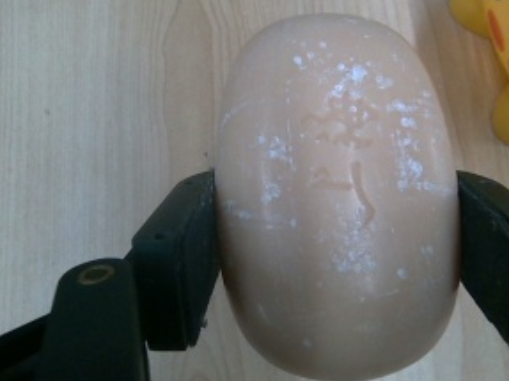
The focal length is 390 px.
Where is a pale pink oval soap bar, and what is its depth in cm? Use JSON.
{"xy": [337, 209], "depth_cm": 7.3}
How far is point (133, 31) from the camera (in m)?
0.179
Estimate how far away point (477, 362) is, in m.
0.164
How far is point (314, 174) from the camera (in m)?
0.073
